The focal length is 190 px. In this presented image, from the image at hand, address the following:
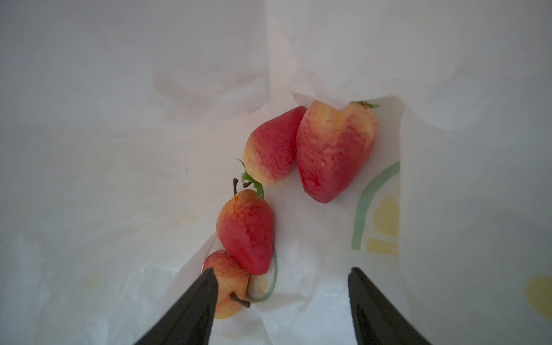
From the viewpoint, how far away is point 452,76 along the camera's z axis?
0.120m

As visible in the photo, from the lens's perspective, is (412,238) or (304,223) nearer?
(412,238)

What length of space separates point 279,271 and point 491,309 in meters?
0.136

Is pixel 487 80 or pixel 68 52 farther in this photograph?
pixel 68 52

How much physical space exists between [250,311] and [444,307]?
16.2 centimetres

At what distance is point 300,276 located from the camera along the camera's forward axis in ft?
0.543

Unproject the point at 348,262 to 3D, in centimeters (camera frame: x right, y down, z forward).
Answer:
(5.1, 6.3, 14.2)

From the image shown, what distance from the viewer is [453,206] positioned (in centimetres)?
10.9

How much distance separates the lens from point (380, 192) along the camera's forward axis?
0.137 metres

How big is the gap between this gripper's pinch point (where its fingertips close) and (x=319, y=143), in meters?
0.083

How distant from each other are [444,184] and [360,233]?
2.28 inches

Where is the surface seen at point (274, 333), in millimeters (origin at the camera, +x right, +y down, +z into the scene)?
(-3, 135, 172)

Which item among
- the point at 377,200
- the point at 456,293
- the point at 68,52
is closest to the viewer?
the point at 456,293

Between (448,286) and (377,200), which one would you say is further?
(377,200)

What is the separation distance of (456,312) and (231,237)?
15.2 cm

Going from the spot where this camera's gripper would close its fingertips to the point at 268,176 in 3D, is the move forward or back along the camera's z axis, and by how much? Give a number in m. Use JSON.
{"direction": "forward", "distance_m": 0.068}

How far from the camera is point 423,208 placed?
0.118m

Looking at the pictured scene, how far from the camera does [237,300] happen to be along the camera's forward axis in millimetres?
180

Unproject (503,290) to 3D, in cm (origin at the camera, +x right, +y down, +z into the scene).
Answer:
(10.7, 5.3, 9.2)

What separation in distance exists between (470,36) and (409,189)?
94 mm

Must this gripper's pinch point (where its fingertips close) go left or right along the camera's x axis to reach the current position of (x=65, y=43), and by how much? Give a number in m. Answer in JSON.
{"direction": "left", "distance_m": 0.378}

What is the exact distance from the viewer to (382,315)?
0.223ft

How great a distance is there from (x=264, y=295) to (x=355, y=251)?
102 mm

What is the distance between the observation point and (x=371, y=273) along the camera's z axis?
0.428 feet

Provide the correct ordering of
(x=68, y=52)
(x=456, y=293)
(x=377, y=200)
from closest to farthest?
(x=456, y=293), (x=377, y=200), (x=68, y=52)

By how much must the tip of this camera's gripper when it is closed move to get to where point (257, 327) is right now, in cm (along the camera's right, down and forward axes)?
(-2.0, 9.0, 9.0)

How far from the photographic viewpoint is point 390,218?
5.10 inches
